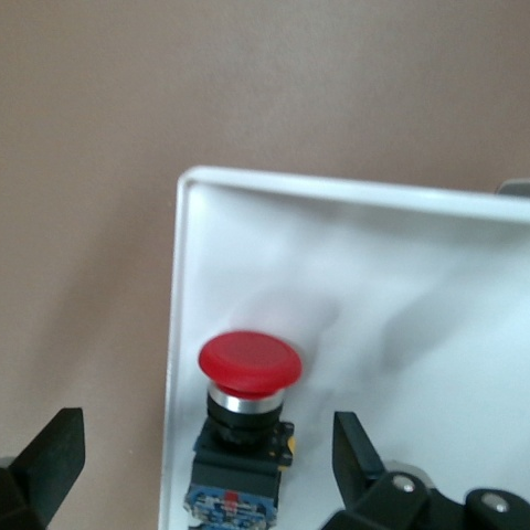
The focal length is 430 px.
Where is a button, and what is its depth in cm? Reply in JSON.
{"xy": [248, 362], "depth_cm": 15.8}
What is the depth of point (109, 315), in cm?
34.0
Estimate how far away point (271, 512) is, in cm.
16.4
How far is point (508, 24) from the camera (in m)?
0.263
